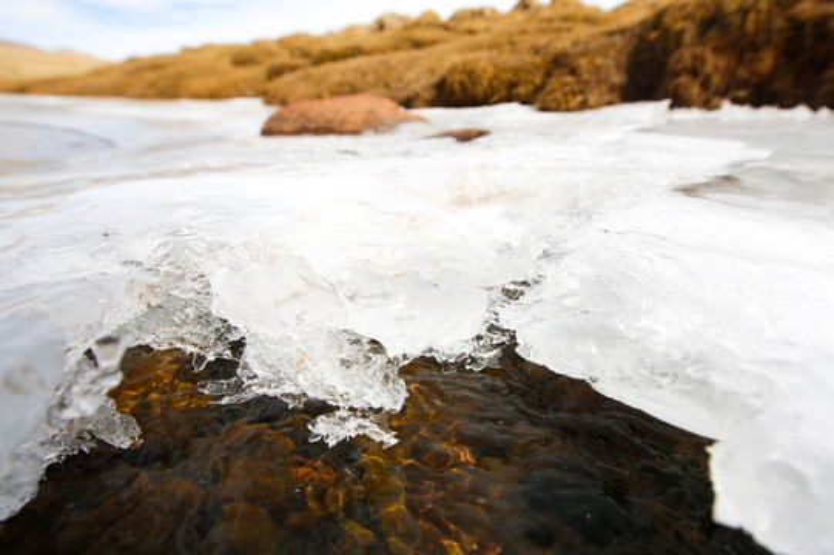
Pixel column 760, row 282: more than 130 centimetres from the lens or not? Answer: No.
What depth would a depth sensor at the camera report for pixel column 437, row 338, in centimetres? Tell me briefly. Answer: I'd say 56.4 centimetres.
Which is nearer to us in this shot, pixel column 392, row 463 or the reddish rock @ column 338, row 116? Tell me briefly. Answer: That would be pixel column 392, row 463.
